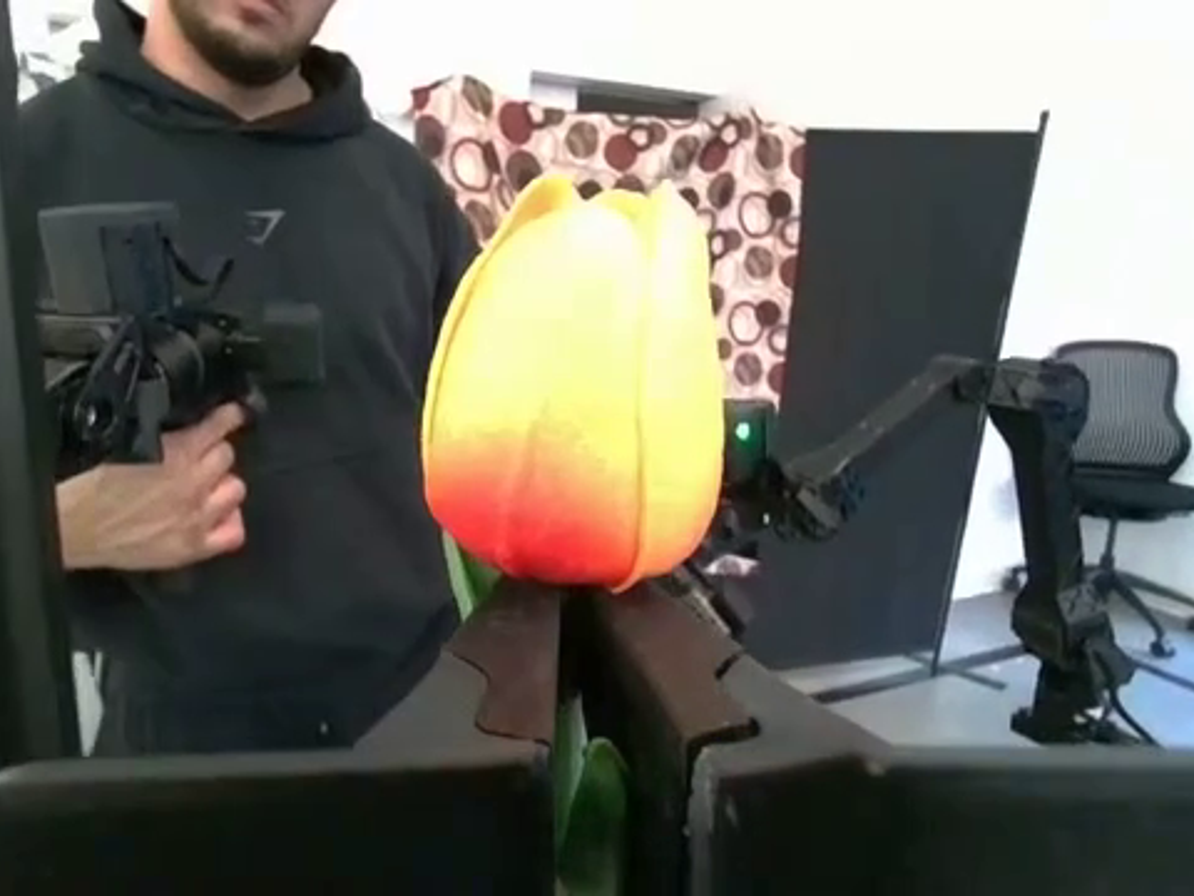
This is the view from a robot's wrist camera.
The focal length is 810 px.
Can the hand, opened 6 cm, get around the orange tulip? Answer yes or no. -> Yes
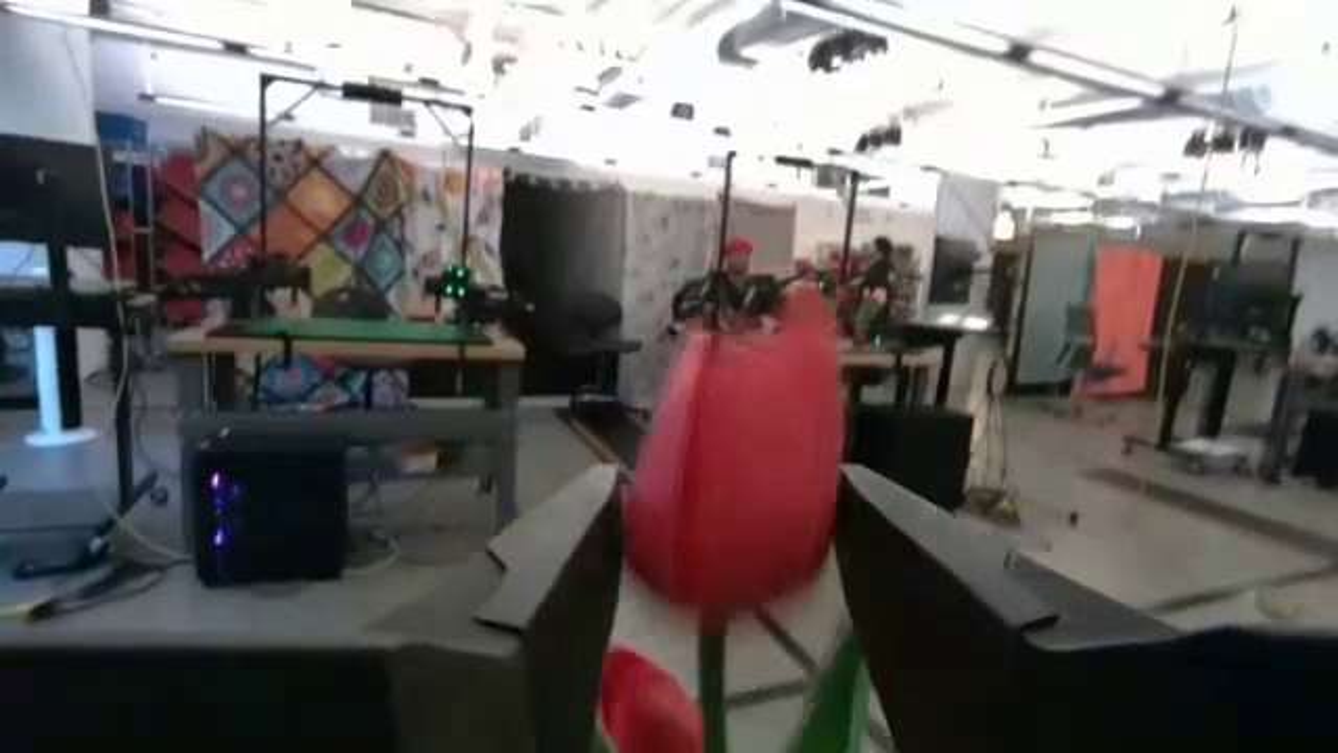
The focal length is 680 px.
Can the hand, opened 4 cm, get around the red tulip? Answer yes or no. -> Yes
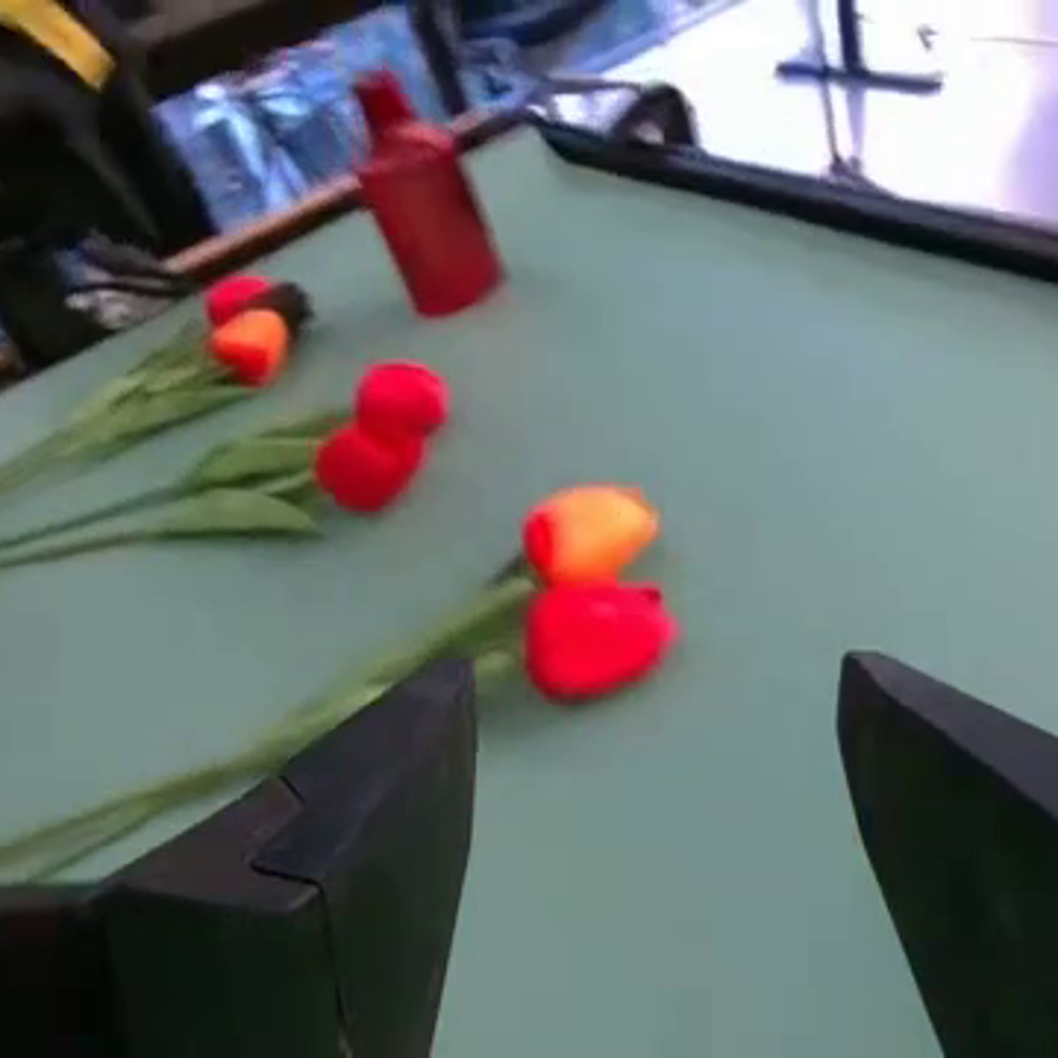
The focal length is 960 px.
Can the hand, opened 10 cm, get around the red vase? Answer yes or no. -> Yes
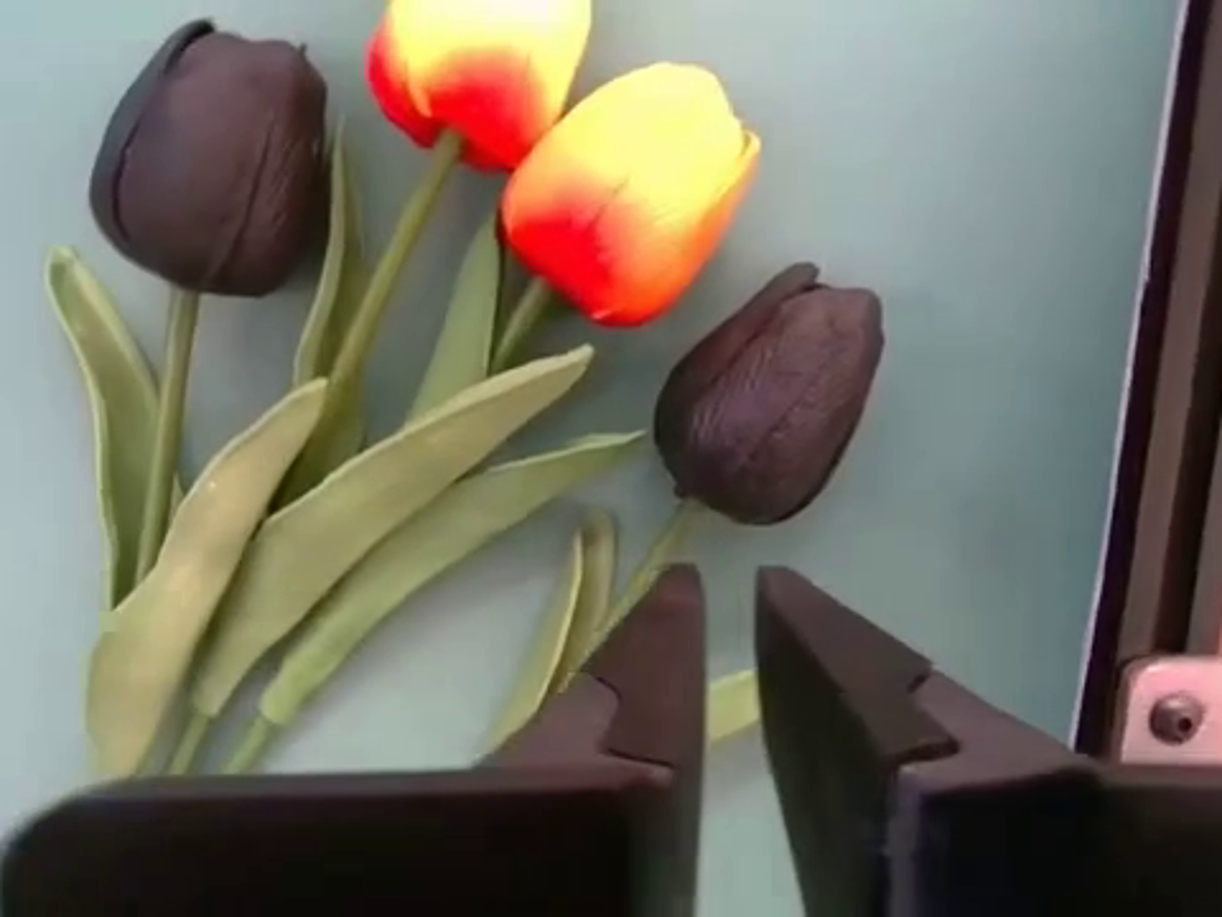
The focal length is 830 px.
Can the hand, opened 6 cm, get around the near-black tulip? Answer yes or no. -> Yes
